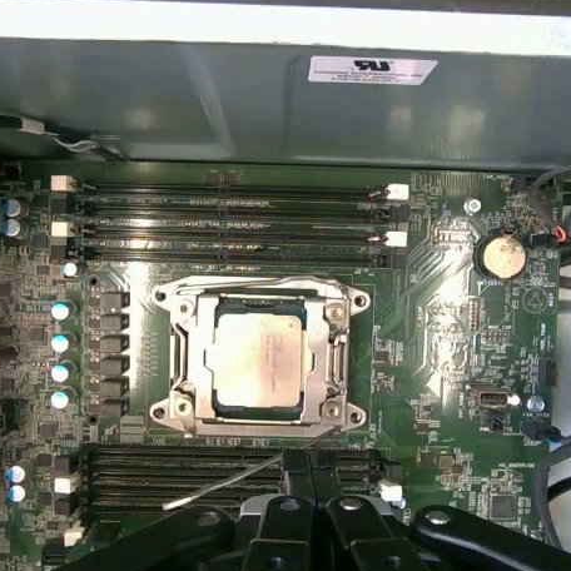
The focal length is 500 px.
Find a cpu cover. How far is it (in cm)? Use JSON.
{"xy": [202, 367], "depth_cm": 23.0}
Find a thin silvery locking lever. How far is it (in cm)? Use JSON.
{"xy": [221, 485], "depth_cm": 23.4}
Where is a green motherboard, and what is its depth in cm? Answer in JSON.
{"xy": [443, 390], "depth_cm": 23.8}
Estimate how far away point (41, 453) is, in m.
0.24
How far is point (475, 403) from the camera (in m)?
0.24
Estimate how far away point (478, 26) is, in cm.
8.5
